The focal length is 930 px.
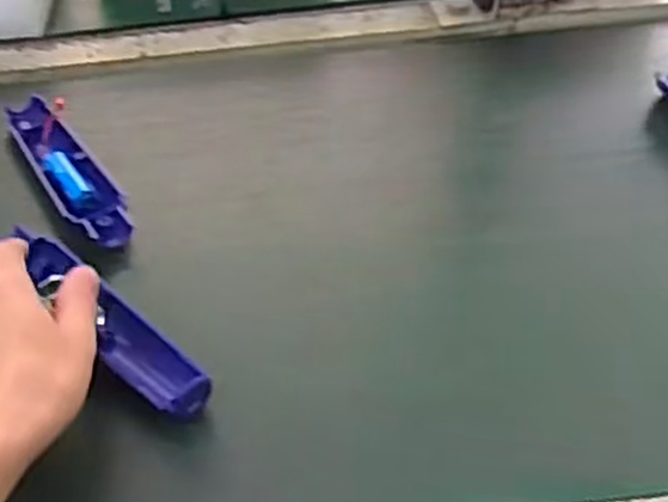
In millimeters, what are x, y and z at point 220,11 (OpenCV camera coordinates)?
(-92, -192, 741)

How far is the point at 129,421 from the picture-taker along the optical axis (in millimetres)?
488

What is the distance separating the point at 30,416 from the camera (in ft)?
1.242

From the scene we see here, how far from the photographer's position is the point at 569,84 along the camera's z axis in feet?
2.542

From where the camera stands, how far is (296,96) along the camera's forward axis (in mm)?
708

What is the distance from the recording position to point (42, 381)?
393 mm

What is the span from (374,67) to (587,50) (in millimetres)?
172

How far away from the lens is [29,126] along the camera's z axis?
24.64 inches

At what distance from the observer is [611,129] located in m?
0.783

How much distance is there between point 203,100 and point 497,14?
9.34 inches

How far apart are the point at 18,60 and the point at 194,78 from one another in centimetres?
13.9

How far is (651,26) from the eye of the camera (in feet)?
2.530

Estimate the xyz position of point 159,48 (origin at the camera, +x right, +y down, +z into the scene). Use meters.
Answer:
(-0.136, -0.157, 0.711)

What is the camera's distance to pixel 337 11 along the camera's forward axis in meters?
0.749

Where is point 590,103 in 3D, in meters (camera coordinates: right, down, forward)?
(0.201, -0.118, 0.780)
